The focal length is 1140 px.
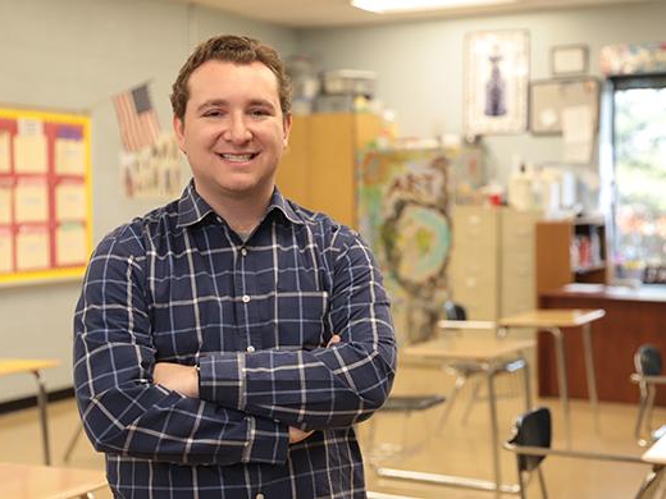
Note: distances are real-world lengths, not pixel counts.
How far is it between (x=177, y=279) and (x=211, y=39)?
0.40 meters

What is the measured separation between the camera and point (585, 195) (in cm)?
1004

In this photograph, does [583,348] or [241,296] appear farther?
[583,348]

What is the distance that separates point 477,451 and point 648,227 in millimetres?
4290

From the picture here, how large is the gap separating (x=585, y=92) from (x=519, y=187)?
1399mm

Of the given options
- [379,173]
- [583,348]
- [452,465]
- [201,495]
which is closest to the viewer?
[201,495]

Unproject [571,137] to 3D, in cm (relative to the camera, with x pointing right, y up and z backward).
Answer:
(211, 99, -1013)

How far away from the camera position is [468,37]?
34.9 feet

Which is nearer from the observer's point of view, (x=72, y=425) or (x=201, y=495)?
(x=201, y=495)

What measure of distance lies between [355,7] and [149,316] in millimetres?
8419

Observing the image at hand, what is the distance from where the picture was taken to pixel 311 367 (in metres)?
1.84

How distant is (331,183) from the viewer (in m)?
10.4

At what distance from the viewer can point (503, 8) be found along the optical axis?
10.1 meters

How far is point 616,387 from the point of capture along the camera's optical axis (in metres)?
8.02

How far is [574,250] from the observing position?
9015 mm

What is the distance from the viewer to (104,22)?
338 inches

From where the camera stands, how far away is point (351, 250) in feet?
6.51

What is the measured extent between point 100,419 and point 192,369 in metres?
0.17

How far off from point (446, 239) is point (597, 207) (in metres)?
1.40

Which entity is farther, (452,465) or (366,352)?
(452,465)

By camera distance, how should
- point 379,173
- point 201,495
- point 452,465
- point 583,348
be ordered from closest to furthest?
1. point 201,495
2. point 452,465
3. point 583,348
4. point 379,173

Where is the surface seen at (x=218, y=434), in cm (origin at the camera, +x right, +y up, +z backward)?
(-18, -29, -177)

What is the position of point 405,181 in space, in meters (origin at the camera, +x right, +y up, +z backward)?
(0.63, 0.60, -9.96)
